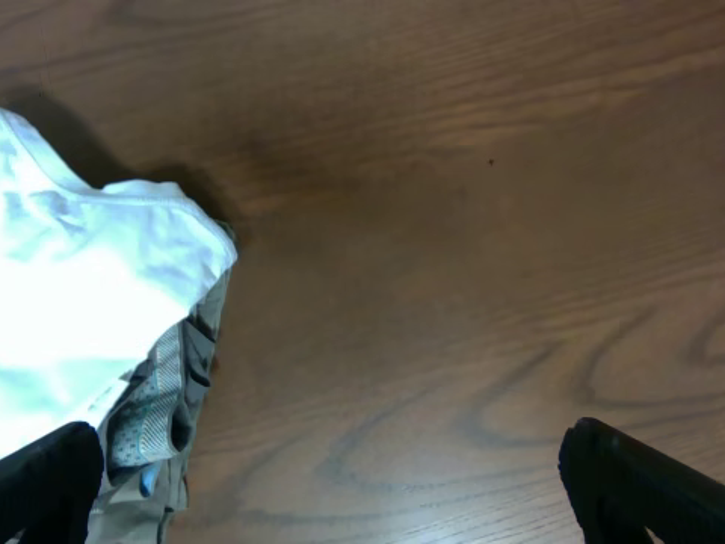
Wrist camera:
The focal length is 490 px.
How much reach is still needed along the approach axis to get level with the white garment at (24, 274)?
21 cm
How far to the side of the end effector does the white garment lie?
left 20 cm
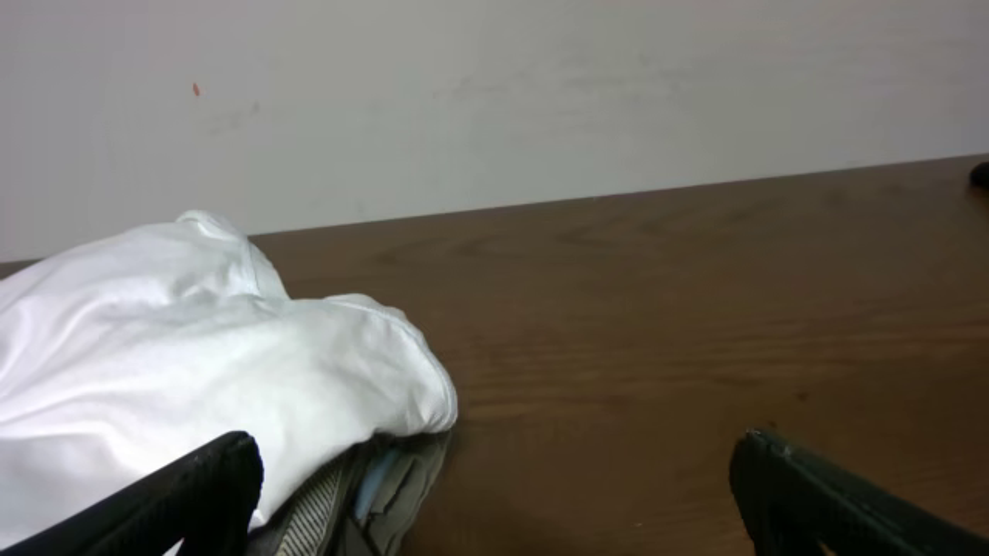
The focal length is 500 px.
How much reach is still needed along the approach axis to get level with the white garment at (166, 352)?
11 cm
How far to the side of the end effector does the white garment lie?
left 15 cm
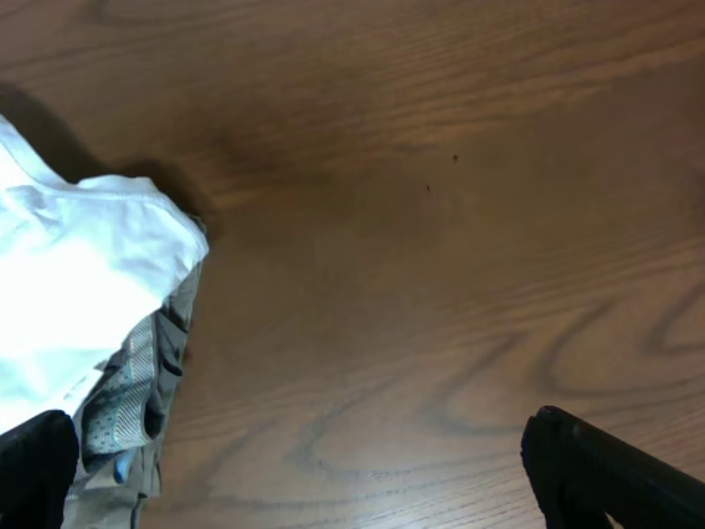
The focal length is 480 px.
How much reach is still needed along the approach axis to get level with the white garment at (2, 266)?
21 cm
How far to the side of the end effector does the white garment lie?
left 20 cm
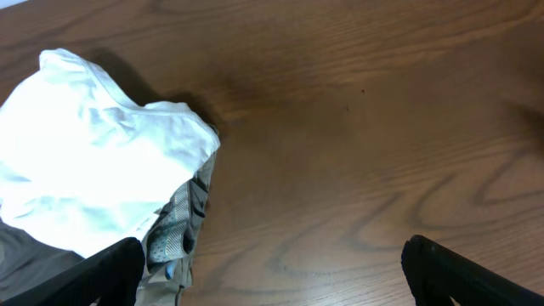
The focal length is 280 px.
How much reach is still needed along the approach axis to get level with the white garment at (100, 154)?
21 cm
How far to the side of the end effector does the white garment lie?
left 20 cm
